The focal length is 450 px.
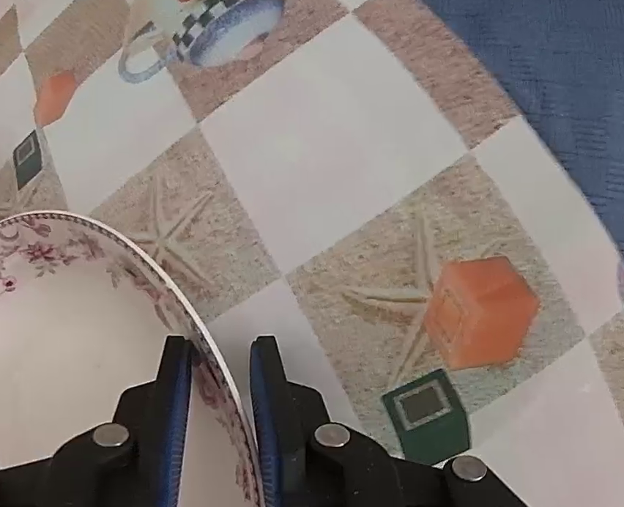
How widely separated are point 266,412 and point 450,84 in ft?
0.341

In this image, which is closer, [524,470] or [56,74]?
[524,470]

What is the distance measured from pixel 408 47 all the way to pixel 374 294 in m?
0.077

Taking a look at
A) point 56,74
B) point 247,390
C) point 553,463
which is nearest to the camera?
point 553,463

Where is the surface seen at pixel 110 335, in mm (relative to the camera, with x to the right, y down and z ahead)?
(-64, 28, 133)

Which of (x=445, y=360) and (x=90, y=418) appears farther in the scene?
(x=90, y=418)

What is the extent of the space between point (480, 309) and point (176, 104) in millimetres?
124

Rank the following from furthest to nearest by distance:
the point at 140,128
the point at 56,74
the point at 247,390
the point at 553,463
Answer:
the point at 56,74 > the point at 140,128 > the point at 247,390 > the point at 553,463

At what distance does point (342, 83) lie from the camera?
0.444 ft

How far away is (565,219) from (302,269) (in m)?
0.078

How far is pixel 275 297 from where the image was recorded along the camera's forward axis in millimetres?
133

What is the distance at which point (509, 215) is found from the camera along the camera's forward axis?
11.6 cm

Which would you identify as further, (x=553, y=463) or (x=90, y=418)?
(x=90, y=418)

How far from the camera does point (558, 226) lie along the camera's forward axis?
0.365 feet

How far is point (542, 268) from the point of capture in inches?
4.38

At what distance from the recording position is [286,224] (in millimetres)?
135

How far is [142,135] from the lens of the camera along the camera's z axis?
0.156 m

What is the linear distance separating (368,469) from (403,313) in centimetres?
5.5

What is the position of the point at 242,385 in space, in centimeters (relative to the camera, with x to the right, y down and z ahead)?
(-2.0, 4.1, 13.3)

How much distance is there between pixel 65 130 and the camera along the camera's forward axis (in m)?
0.171

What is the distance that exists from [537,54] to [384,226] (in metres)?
0.075

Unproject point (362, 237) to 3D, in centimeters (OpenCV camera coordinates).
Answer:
(1.4, -0.5, 12.8)

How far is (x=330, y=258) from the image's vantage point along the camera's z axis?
130 millimetres
